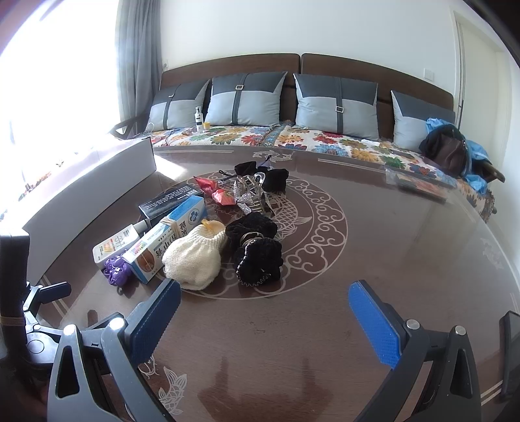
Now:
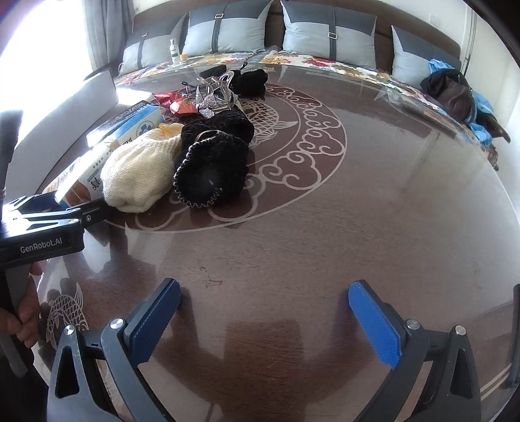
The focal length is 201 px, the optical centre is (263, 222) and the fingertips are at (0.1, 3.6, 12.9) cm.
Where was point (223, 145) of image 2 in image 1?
[269, 246]
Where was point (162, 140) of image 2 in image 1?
[211, 238]
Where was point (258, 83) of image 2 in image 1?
[281, 180]
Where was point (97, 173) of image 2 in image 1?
[161, 245]
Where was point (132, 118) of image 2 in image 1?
[183, 203]
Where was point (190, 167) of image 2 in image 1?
[248, 261]
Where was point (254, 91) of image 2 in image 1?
[278, 186]
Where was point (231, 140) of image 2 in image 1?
[273, 243]
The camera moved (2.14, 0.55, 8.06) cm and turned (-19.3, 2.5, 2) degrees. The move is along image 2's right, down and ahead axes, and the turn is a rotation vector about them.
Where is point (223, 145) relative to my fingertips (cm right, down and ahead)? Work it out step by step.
Same point in image 1: (269, 246)
Lens distortion: small
Without the rotation = (269, 246) rotated by (19.3, -2.5, -2) degrees = (260, 177)
Parallax in x = 260 - 223 = 37 px
Pixels from centre = 260 - 263 = -3 px
Depth = (focal length * move right - pixels from centre * move ahead) / parallax = (201 * 2.14 - (-3) * 8.06) / 37 = (430.14 - (-24.18)) / 37 = 454.32 / 37 = 12.3 cm
Right of the camera ~ -2.6 cm
Down from the camera ~ -5.1 cm
Offset = (right, down, depth) - fingertips = (-2.6, -5.1, 12.3) - (0.1, 3.6, 12.9) = (-2.7, -8.7, -0.6) cm
Is that point where the fingertips would close? no
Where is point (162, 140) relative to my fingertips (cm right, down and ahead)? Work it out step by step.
Same point in image 1: (211, 238)
Lens distortion: too large to triangulate
Depth by eye ~ 13.8 cm
Right of the camera ~ -8.1 cm
Down from the camera ~ -6.7 cm
Offset = (right, down, depth) - fingertips = (-8.1, -6.7, 13.8) - (0.1, 3.6, 12.9) = (-8.2, -10.3, 0.9) cm
Is that point where the fingertips would close? no
